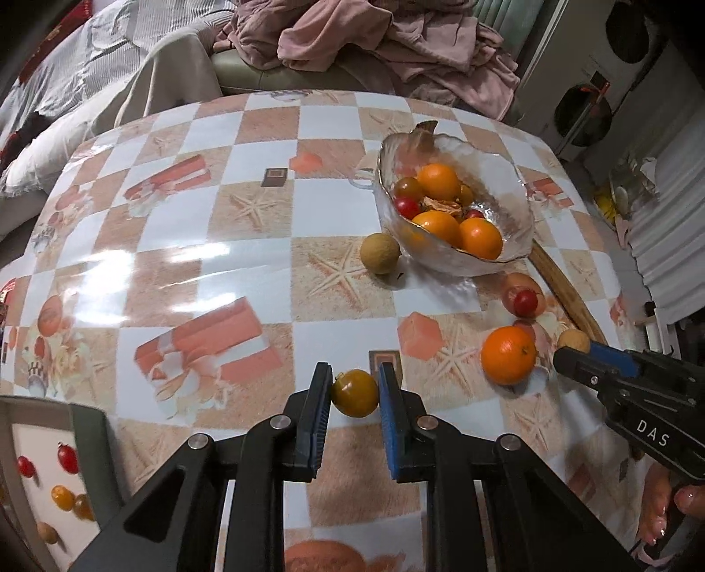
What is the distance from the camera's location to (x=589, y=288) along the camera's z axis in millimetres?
212

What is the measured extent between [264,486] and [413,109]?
36.7cm

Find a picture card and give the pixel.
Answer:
(44, 484)

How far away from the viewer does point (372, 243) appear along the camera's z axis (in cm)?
16.5

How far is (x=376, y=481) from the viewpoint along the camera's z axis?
131mm

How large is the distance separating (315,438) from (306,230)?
14.8 cm

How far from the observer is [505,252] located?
17.0 cm

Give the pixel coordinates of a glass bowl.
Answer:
(511,197)

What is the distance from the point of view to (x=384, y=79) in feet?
1.678

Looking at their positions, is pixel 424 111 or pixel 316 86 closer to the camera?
pixel 424 111

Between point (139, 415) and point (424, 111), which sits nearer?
point (139, 415)

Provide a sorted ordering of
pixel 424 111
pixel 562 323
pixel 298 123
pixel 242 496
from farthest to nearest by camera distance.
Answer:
pixel 424 111, pixel 298 123, pixel 562 323, pixel 242 496

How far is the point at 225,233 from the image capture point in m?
0.178

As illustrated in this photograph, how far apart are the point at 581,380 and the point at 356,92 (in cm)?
37.1

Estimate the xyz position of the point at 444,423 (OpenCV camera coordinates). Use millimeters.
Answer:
(28, 39, 77)

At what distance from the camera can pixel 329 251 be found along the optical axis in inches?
7.22

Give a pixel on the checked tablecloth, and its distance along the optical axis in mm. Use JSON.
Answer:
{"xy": [220, 211], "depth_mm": 186}

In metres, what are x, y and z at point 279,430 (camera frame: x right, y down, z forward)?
(-0.023, 0.039, 0.074)

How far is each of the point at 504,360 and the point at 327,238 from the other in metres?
0.142

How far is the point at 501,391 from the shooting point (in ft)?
0.526

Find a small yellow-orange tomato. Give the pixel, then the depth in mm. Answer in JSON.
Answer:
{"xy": [354, 392], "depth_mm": 110}
